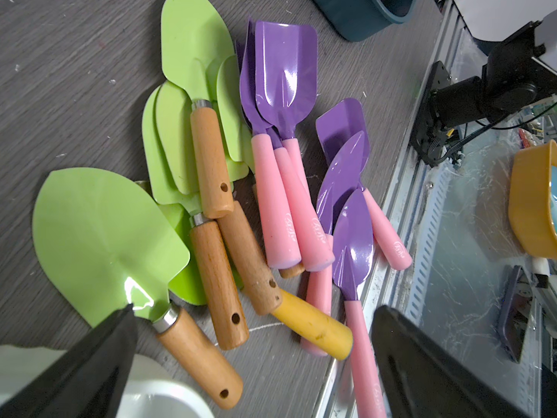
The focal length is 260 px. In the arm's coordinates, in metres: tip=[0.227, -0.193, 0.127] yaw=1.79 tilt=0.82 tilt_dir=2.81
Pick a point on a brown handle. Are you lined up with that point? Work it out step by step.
Brown handle: pixel (198, 352)
Spot straight below the gripper: (181, 285)
Error right in the image: about 0.011 m
Error up in the image: about -0.038 m
Image right, in the arm's axes = (cos(yaw), sin(yaw)) = (cos(1.79), sin(1.79)) = (-0.217, 0.976)
Image up, in the arm's axes = (-sin(yaw), cos(yaw)) = (-0.976, -0.217)
Move = error right * image right + error up * image up = 0.011 * (-0.217, 0.976) + (-0.038) * (-0.976, -0.217) = (0.035, 0.019) m
New position = tip + move = (0.227, -0.193) + (0.035, 0.019) = (0.262, -0.174) m
Distance to move = sqrt(0.035^2 + 0.019^2) = 0.040 m
Lined up (within 0.02 m)? 0.040 >= 0.02, so no
